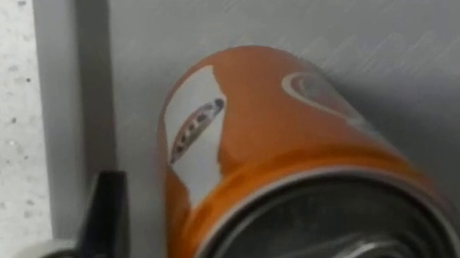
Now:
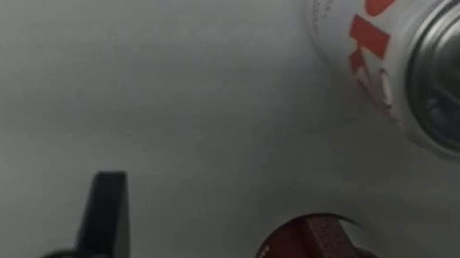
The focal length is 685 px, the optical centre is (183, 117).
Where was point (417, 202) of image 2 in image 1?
out of view
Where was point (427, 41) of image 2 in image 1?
out of view
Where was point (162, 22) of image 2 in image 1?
out of view
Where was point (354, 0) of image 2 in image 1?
out of view
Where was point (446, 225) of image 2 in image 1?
out of view
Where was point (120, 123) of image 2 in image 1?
out of view
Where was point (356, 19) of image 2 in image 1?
out of view
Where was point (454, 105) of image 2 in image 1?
out of view
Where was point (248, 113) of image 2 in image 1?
out of view
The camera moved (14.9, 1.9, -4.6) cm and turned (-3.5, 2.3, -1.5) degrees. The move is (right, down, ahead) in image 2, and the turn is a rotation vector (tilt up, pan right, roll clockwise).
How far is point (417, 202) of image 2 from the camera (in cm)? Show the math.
In image 1: out of view, so can't triangulate
Estimated depth ≈ 31.5 cm
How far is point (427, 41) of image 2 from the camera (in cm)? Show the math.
In image 1: out of view, so can't triangulate
Estimated depth ≈ 18.1 cm
